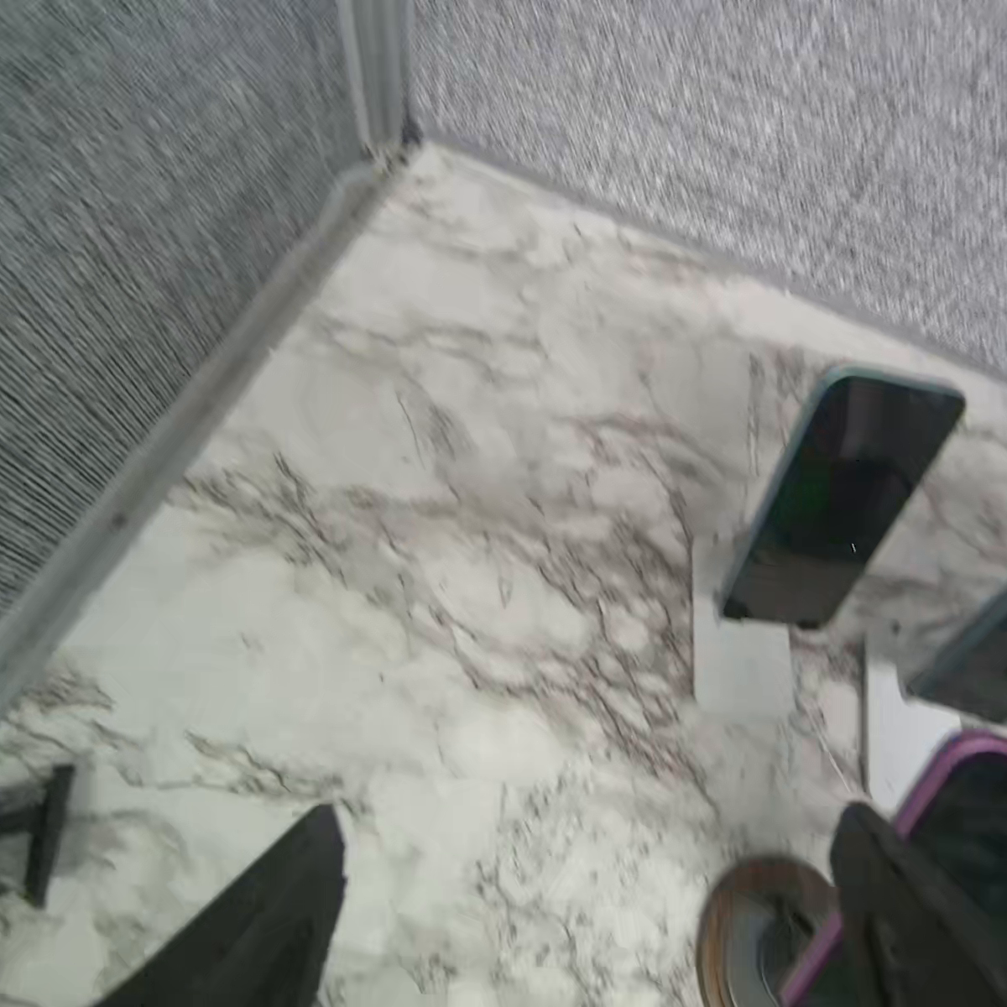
<question>Give the horizontal direction the phone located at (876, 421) has to move in to be centred in the image. Answer in JSON.</question>
<answer>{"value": "left"}</answer>
<question>From the phone, is the white stand located at (742, 652) down or up in the frame? Answer in JSON.</question>
<answer>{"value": "down"}</answer>
<question>camera fixed. does the white stand located at (742, 652) move left or right to get centred horizontally? Answer in JSON.</question>
<answer>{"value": "left"}</answer>
